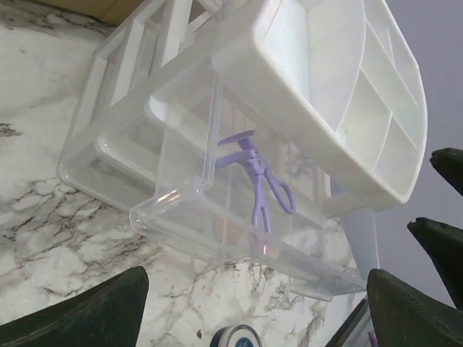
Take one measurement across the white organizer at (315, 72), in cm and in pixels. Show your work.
Physical size ~ 34.4 cm
Opposite edges: (94, 57), (417, 171)
Size in pixels = sqrt((417 - 94)**2 + (171 - 57)**2) = 343 px
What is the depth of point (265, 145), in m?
0.298
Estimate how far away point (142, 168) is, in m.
0.314
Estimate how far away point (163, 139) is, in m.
0.268
